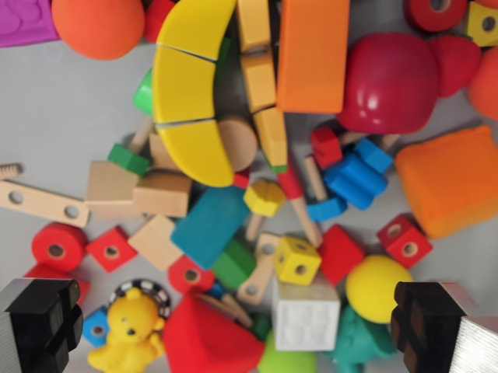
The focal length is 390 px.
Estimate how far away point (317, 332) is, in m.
0.367
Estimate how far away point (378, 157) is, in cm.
33.1
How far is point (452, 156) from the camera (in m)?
0.340
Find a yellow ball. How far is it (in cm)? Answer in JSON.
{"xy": [370, 283], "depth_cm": 34.9}
